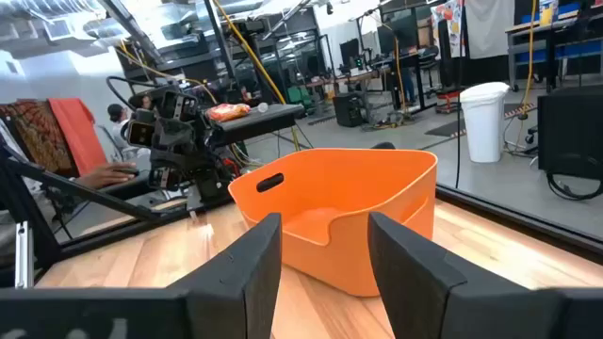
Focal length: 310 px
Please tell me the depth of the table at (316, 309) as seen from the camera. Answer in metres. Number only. 0.34
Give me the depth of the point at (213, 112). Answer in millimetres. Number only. 1153
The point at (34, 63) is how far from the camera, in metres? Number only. 4.36
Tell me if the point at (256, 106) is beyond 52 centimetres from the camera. yes
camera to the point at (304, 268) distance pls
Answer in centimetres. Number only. 39
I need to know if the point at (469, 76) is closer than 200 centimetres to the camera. no
